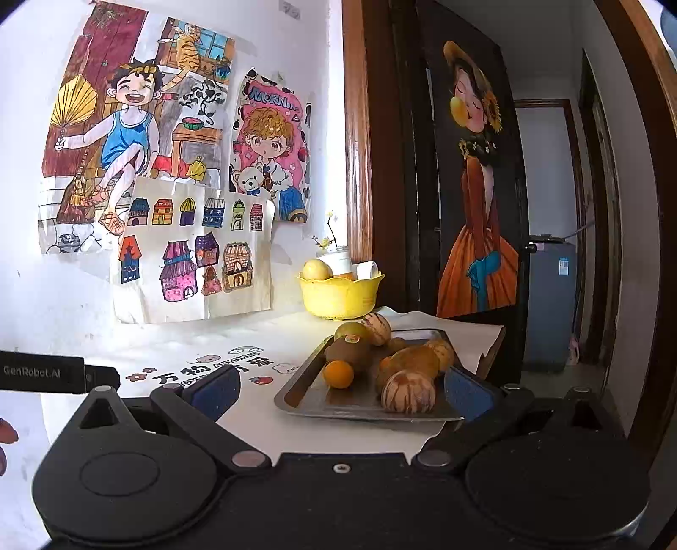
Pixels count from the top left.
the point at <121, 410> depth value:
6.4 centimetres
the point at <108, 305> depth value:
43.2 centimetres
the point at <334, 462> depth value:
5.6 centimetres
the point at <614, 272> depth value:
166.1 centimetres
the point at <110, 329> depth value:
43.3 centimetres
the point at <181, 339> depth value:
54.3 centimetres
